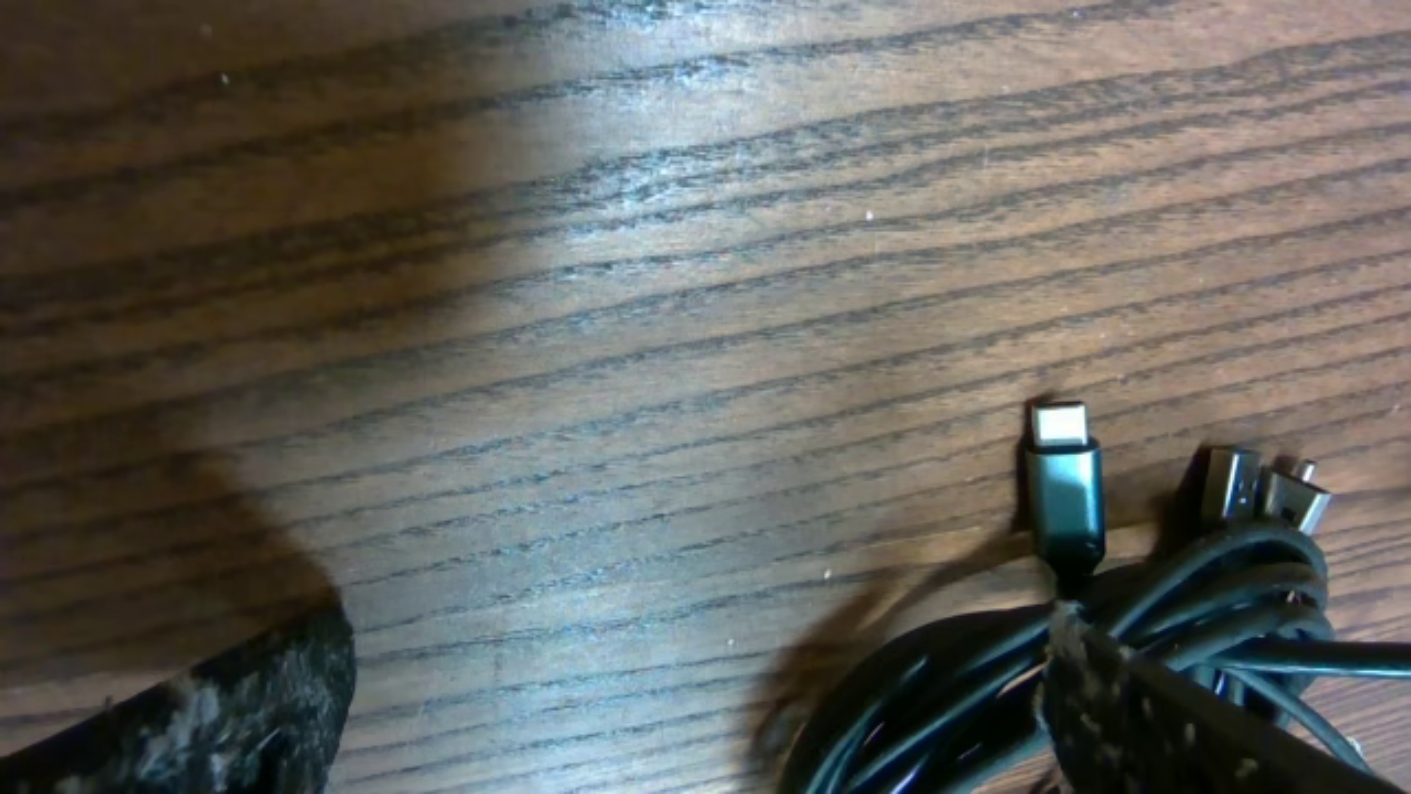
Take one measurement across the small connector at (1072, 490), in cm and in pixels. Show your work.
True size: about 1.1 cm
Opposite edges: (1030, 494), (1100, 488)
Apparent size = sqrt((1100 - 1030)^2 + (494 - 488)^2) = 70 px
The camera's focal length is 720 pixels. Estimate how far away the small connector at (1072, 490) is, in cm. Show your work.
Depth = focal length * true size / apparent size = 720 * 1.1 / 70 = 11.3 cm
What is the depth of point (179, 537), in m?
0.085
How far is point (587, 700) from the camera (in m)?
0.114
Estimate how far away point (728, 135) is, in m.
0.088
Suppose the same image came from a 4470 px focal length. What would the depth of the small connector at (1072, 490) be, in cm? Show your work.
Depth = focal length * true size / apparent size = 4470 * 1.1 / 70 = 70.2 cm
